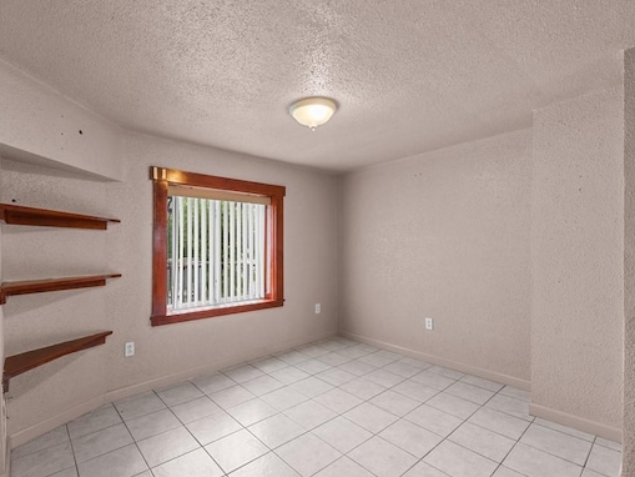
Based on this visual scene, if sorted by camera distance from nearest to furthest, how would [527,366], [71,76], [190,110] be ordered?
[71,76] < [190,110] < [527,366]

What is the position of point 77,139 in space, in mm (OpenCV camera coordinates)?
(-1672, -687, 2089)

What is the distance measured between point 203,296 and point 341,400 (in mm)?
1707

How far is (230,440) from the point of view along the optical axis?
79.3 inches

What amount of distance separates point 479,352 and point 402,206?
5.61 ft

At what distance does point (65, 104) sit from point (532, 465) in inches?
144

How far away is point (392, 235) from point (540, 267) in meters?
1.63

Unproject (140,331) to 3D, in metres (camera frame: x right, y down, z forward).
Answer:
(-1.57, 0.82, 2.64)

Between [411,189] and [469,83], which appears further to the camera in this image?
[411,189]

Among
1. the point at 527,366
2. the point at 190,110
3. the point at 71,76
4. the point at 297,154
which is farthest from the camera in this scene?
the point at 297,154

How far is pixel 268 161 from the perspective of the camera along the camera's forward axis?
3.71 m

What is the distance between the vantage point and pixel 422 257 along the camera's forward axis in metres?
3.63

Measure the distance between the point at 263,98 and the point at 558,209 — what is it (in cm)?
222

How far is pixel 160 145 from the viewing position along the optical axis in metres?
2.82

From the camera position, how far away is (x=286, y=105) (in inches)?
89.6

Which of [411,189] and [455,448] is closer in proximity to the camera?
[455,448]

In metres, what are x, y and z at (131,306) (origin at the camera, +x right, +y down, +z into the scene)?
(-1.62, 0.59, 2.60)

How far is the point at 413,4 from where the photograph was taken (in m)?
1.39

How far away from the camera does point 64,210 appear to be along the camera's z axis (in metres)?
2.19

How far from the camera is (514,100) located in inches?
94.2

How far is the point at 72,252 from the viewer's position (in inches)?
87.3

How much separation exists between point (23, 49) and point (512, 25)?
238cm

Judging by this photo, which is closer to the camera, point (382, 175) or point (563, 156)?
point (563, 156)
